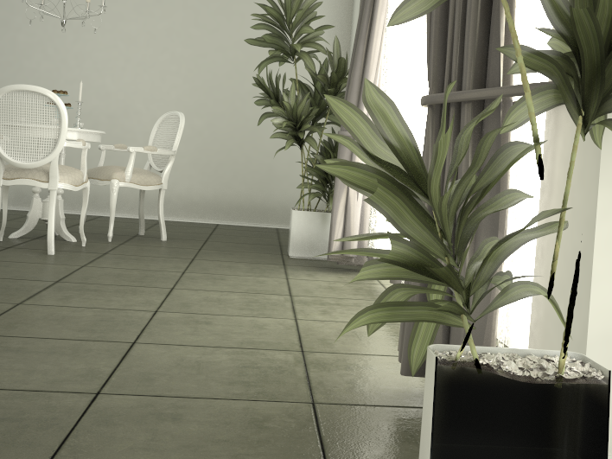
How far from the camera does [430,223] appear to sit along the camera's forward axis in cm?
156

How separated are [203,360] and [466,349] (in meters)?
1.33

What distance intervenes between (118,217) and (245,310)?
4817 mm

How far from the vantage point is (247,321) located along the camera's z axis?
3.39 m

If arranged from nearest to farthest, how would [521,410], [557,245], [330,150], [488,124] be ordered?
[557,245] < [521,410] < [488,124] < [330,150]

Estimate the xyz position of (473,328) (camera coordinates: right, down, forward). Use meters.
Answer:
(0.33, 0.19, 1.49)

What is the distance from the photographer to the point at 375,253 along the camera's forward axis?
5.08ft

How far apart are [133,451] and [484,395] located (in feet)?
2.73

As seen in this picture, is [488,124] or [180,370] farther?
[180,370]

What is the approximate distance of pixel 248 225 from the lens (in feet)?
27.0

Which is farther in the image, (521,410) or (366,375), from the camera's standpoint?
(366,375)

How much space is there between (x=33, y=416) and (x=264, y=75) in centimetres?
642

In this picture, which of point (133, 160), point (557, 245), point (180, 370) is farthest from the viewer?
point (133, 160)

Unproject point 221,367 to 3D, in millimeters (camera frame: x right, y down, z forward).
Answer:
(-279, 458, 2620)

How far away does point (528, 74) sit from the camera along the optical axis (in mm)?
2276

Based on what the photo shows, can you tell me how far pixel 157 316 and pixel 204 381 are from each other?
961 millimetres

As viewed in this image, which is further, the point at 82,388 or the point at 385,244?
the point at 385,244

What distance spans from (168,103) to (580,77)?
22.4ft

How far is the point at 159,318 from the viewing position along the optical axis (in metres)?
3.32

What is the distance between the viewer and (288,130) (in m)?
5.62

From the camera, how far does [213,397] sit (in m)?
2.30

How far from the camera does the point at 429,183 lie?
1505 mm

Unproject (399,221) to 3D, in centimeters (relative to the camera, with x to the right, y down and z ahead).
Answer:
(19, -2, 151)
